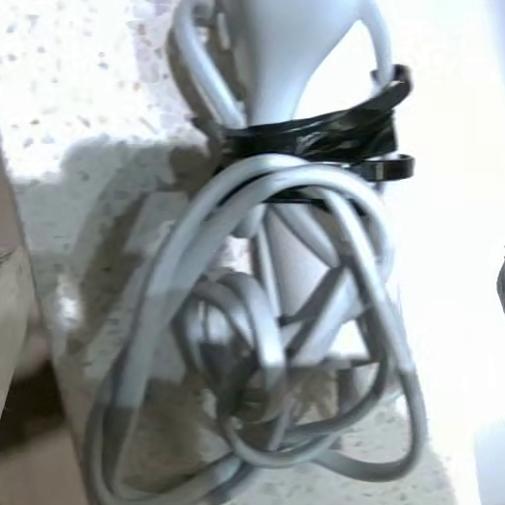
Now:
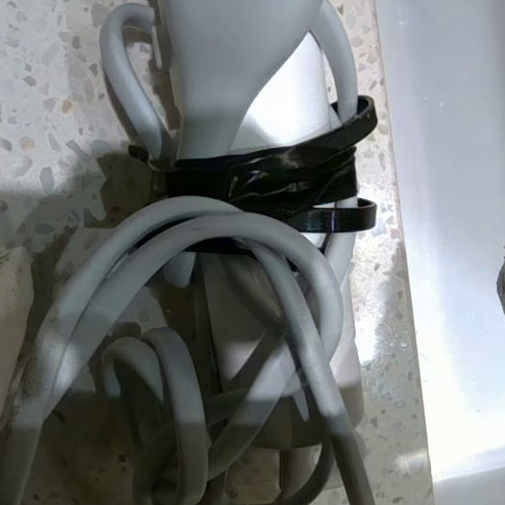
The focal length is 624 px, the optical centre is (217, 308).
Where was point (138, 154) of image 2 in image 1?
[203, 124]
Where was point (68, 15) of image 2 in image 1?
[134, 6]
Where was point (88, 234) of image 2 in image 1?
[159, 197]
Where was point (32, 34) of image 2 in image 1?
[103, 24]
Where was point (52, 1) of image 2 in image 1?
out of view
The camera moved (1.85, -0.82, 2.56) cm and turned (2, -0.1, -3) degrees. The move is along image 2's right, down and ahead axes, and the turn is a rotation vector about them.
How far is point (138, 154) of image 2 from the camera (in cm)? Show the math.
In image 1: (203, 124)
Lens distortion: small
With the camera's turn undone = (203, 124) rotated by (-2, 0.1, 3) degrees = (213, 147)
Parallax in x = 213 − 138 = 75 px
Pixels from centre = 213 − 217 = -4 px
Depth = (focal length × move right − pixels from centre × move ahead) / parallax = (624 × 1.85 − (-4) × 2.56) / 75 = (1154.4 − (-10.24)) / 75 = 1164.64 / 75 = 15.5 cm
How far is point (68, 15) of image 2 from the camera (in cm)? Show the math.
In image 1: (134, 6)
Lens distortion: small
With the camera's turn undone = (134, 6) rotated by (-2, 0.1, 3) degrees = (152, 29)
Parallax in x = 152 − 68 = 84 px
Pixels from centre = 152 − 217 = -65 px
Depth = (focal length × move right − pixels from centre × move ahead) / parallax = (624 × 1.85 − (-65) × 2.56) / 84 = (1154.4 − (-166.4)) / 84 = 1320.8 / 84 = 15.7 cm
